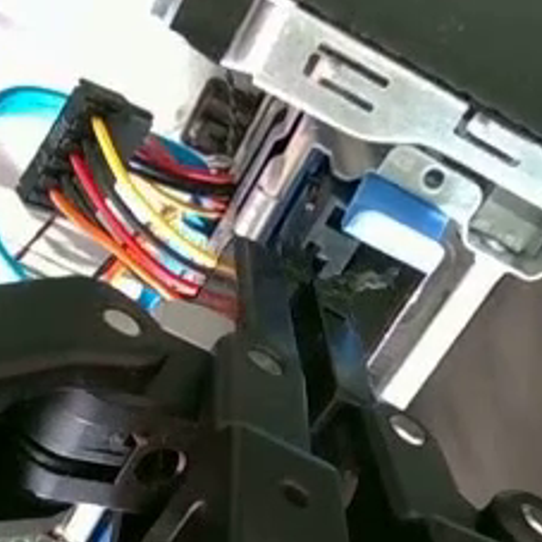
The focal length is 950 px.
Side to side, the width of the blue bracket at x=387, y=208 is about one centimetre.
The camera sees the blue bracket at x=387, y=208 at a depth of fifteen centimetres.
